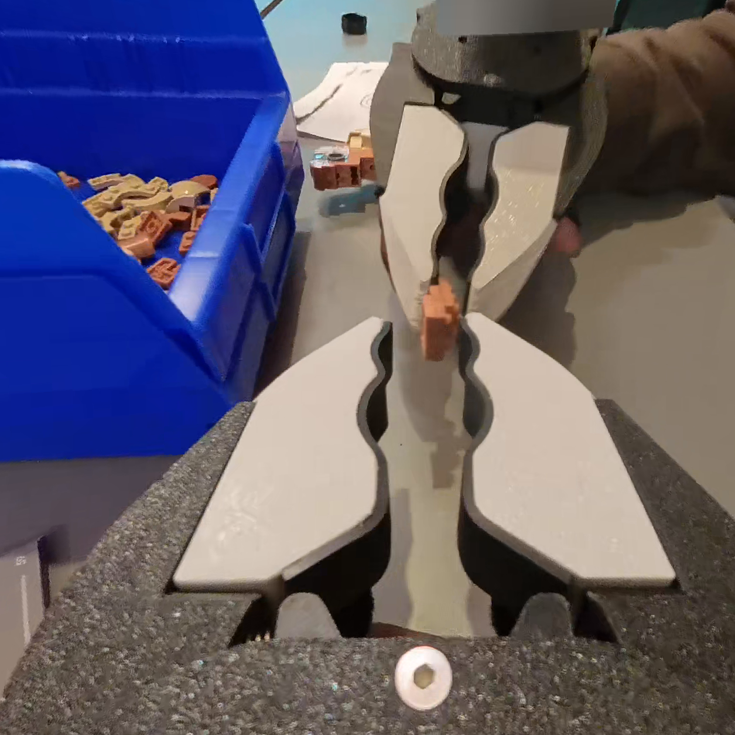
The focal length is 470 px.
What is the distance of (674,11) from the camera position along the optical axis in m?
1.11

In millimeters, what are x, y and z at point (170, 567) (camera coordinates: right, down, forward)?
(-26, 27, 69)

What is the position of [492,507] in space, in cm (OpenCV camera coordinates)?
(2.0, 2.1, 7.1)

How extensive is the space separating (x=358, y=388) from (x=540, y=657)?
0.06m

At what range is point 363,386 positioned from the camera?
0.10 meters

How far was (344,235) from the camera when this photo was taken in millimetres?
316

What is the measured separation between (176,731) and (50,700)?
0.058ft

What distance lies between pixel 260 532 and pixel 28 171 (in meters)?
0.09

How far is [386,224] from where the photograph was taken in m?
0.18

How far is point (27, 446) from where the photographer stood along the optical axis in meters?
0.20

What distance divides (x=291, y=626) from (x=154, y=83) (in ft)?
1.01

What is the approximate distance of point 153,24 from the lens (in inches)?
10.18

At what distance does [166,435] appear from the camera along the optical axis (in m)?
0.19

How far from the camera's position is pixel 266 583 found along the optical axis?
6.6 cm

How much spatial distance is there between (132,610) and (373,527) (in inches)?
1.26

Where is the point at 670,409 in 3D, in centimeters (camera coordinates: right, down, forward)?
(14.3, 2.0, 20.4)

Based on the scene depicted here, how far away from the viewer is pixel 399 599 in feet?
0.54
